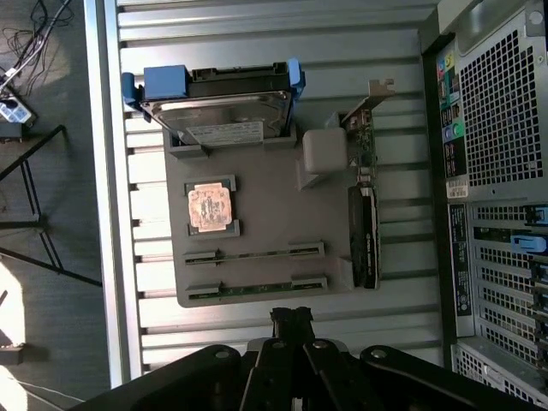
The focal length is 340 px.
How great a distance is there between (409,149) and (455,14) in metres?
0.132

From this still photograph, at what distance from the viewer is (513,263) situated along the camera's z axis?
29.3 cm

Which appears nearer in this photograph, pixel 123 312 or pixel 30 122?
pixel 123 312

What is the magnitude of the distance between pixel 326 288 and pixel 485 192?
0.559ft

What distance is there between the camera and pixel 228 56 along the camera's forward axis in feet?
1.220

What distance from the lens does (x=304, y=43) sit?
14.67 inches

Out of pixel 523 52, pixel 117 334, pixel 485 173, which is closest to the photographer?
pixel 523 52

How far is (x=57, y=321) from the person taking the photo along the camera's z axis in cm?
120.5

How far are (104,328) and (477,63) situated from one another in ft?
4.336

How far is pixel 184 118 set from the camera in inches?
9.48

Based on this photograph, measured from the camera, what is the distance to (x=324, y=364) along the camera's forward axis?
3.72 inches

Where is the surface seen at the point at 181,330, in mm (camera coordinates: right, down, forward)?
(-101, 134, 371)

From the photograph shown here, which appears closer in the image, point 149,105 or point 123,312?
point 149,105

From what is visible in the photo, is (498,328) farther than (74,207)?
No

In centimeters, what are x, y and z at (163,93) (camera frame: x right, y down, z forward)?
(-6.9, -7.3, 21.1)

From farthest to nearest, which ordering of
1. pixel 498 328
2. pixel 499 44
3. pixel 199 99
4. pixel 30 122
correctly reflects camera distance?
1. pixel 30 122
2. pixel 498 328
3. pixel 499 44
4. pixel 199 99

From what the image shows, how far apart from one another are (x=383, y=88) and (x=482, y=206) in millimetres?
168

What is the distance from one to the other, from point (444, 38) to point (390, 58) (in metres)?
0.063

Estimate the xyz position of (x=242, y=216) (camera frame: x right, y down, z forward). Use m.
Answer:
(-0.032, 0.007, 0.362)

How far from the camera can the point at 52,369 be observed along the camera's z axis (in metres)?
1.209

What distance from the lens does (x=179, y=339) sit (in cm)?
36.9

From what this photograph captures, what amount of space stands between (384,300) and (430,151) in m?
0.170

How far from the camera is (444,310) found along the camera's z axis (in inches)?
14.12
